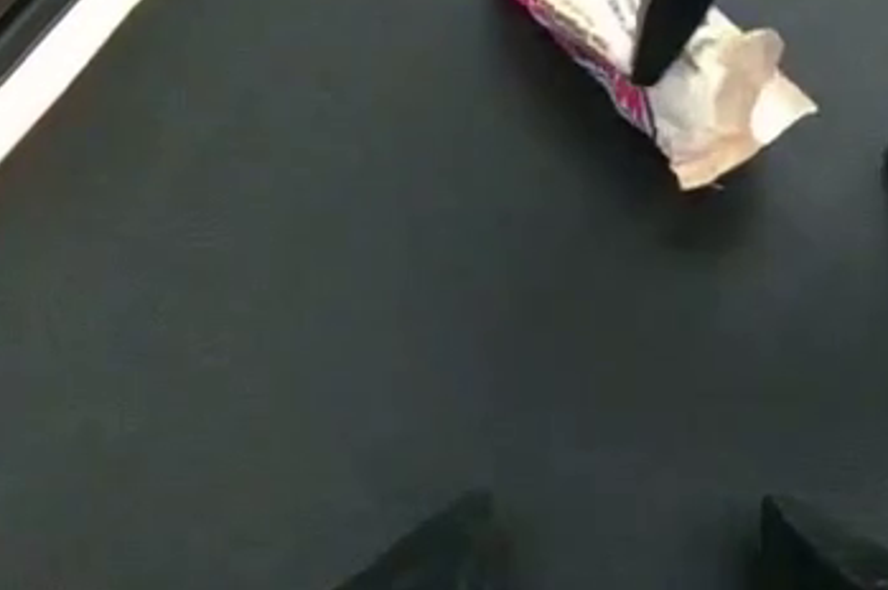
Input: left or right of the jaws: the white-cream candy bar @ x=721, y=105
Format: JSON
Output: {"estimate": "right"}
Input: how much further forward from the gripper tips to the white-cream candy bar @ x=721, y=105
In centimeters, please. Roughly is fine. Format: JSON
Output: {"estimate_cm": 4}
